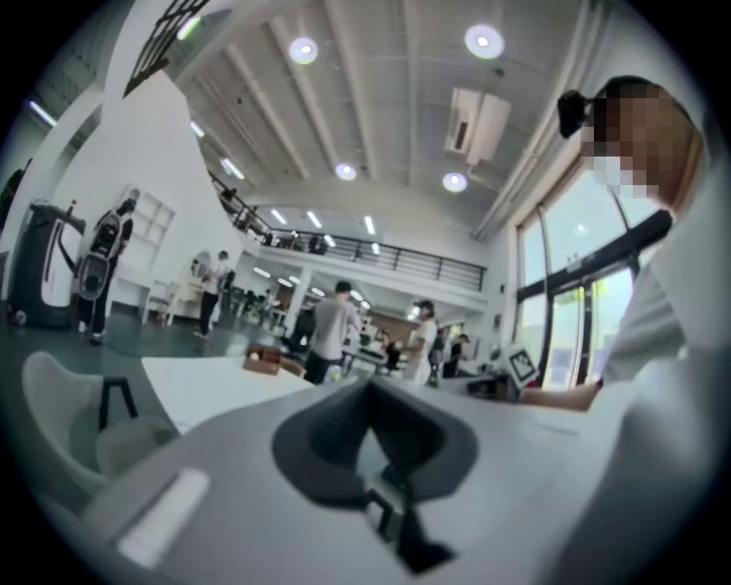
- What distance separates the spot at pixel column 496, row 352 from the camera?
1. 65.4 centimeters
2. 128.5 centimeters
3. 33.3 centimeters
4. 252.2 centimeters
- 4
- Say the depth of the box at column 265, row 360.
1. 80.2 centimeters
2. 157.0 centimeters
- 1
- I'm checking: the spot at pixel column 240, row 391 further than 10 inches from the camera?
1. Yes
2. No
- 1
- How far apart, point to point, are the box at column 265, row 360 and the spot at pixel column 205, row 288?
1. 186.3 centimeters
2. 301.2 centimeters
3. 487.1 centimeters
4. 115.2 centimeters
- 2
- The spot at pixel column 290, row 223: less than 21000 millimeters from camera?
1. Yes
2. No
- 1
